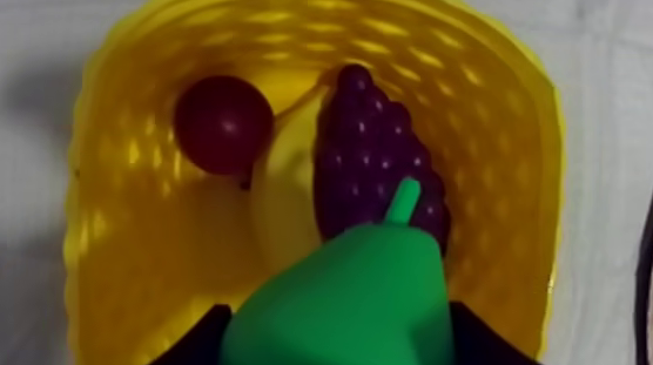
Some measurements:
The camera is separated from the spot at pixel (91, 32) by 26.1 centimeters.
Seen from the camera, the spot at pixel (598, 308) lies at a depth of 28.2 centimeters.
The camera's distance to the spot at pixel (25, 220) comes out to 26.2 centimeters.
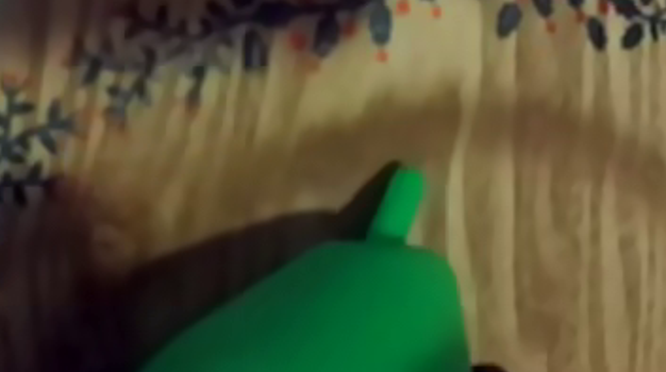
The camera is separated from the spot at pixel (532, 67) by 15.6 centimeters.
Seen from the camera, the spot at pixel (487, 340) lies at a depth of 16.9 centimeters.
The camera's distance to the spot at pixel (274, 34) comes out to 13.6 centimeters.
